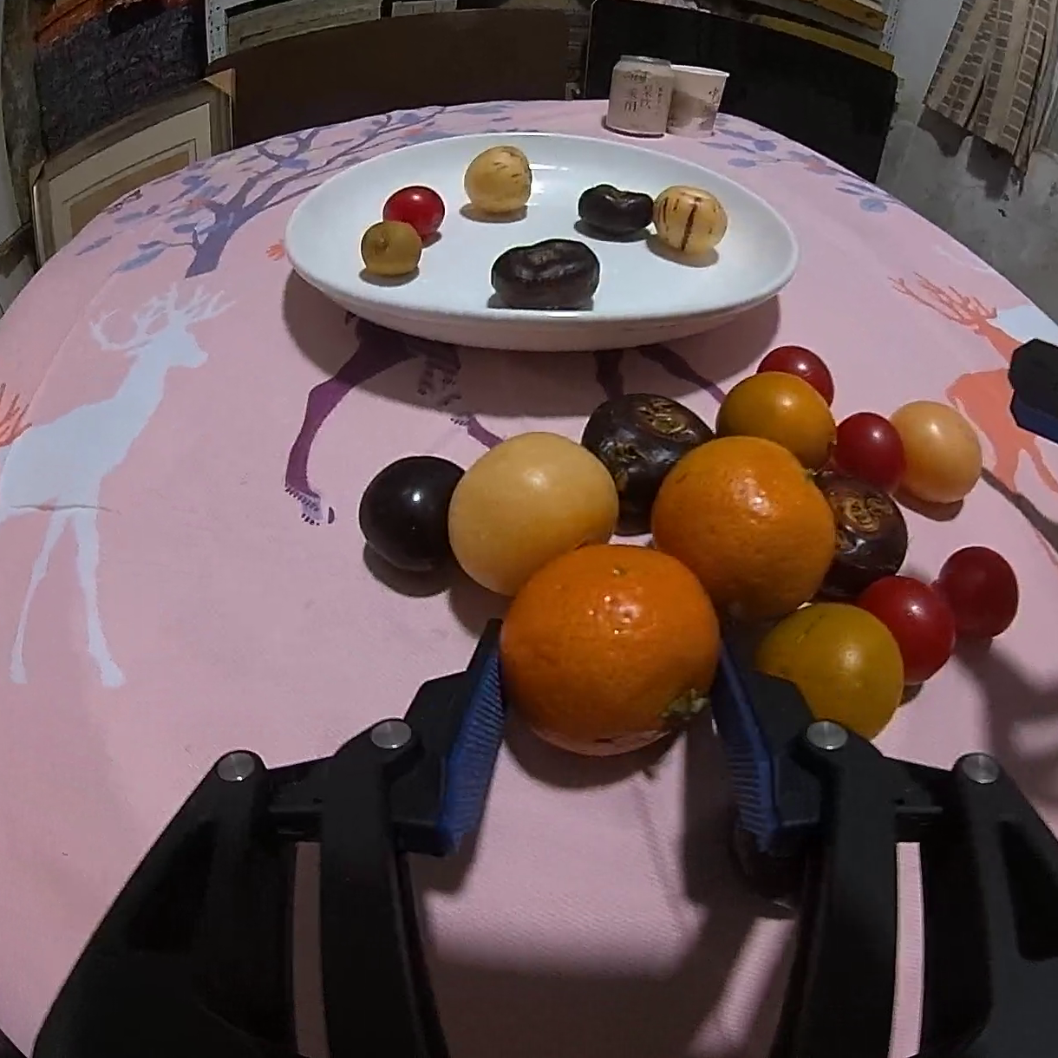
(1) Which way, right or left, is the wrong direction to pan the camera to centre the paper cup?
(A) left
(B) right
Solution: (A)
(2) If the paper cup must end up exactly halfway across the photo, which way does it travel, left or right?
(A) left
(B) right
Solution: (A)
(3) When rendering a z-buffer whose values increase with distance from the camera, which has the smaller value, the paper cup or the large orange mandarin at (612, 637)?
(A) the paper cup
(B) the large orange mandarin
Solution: (B)
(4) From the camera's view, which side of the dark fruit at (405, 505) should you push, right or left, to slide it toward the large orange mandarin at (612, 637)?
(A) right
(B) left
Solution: (B)
